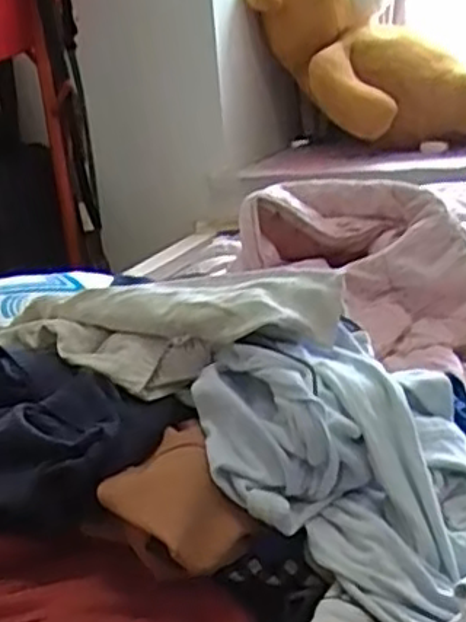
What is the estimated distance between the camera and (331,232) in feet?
3.576

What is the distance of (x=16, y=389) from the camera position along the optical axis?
26.58 inches

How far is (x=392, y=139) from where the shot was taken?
186.7cm

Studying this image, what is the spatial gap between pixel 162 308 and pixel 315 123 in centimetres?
151.8

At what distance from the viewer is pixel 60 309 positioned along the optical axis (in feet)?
2.417

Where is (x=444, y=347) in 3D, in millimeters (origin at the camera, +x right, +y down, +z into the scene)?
(244, 43, 965)

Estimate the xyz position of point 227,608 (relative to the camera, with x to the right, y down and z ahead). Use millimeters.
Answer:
(-3, 229, 614)

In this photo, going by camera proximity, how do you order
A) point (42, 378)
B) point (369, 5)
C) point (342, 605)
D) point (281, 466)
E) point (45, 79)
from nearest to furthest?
point (342, 605) < point (281, 466) < point (42, 378) < point (45, 79) < point (369, 5)

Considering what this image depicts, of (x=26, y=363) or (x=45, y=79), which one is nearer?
(x=26, y=363)

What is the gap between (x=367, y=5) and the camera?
1.795 metres

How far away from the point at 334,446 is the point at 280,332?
109mm

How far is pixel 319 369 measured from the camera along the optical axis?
0.631 m

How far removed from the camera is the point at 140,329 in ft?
2.305

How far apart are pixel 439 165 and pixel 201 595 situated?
1311 millimetres

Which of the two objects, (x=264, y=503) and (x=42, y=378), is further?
(x=42, y=378)

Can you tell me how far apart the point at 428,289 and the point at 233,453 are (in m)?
0.496

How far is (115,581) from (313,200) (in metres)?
0.634

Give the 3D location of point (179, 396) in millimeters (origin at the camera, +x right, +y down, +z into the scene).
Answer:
(-46, 74, 698)

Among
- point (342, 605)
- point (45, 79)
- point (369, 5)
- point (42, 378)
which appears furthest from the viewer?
point (369, 5)

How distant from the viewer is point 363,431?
0.603 meters

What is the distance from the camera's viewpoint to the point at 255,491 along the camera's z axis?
597 mm

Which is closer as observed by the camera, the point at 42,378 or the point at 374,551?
the point at 374,551
